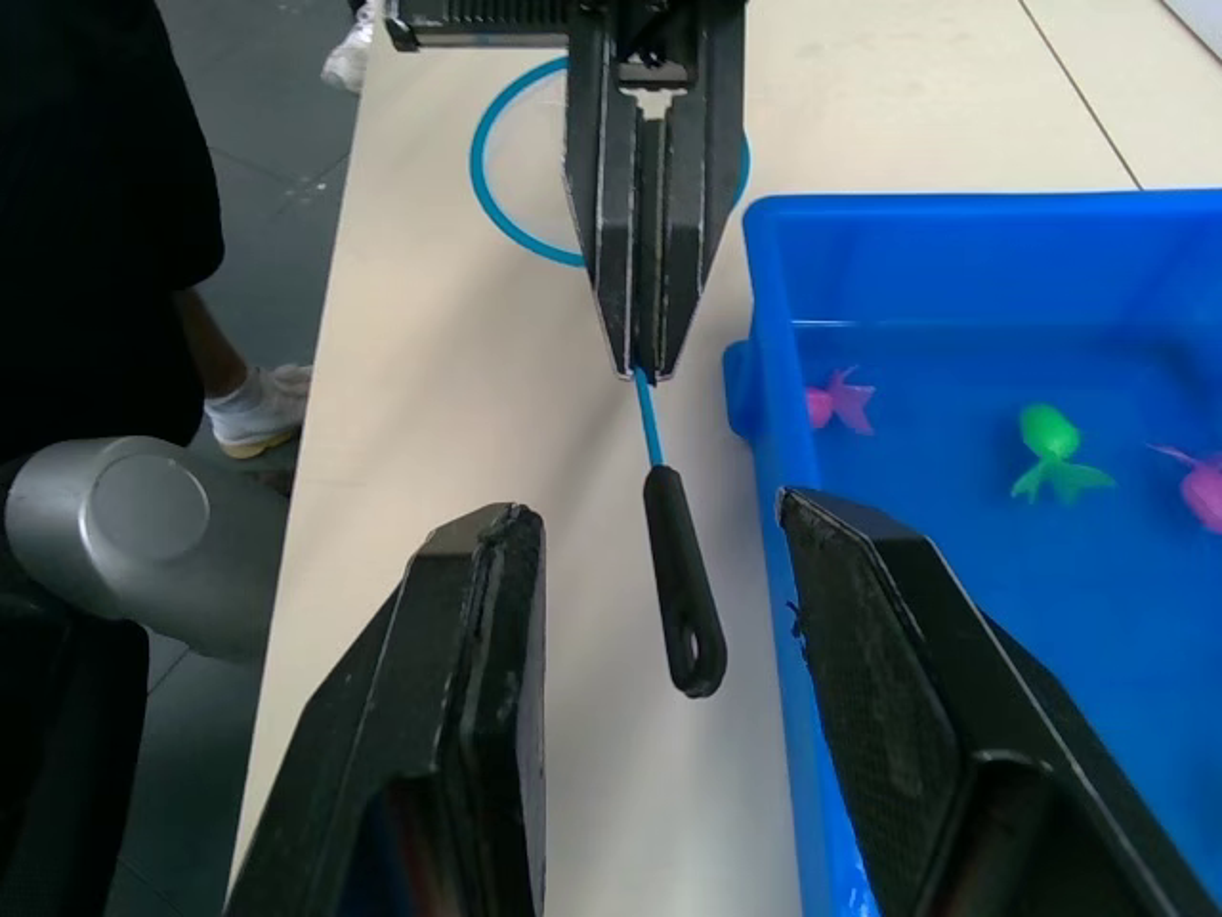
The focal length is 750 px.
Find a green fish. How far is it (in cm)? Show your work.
Pixel: (1051, 434)
Edges: (1061, 499), (1070, 423)
Size in pixels = √((1070 - 1061)² + (499 - 423)²) = 77 px
Real size ≈ 2.8 cm
Depth = focal length × real size / size in pixels = 750 × 2.8 / 77 = 27.3 cm
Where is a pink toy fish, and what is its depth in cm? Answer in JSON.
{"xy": [842, 400], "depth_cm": 28.0}
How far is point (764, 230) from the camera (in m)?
0.240
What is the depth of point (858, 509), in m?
0.088
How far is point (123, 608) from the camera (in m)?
0.359
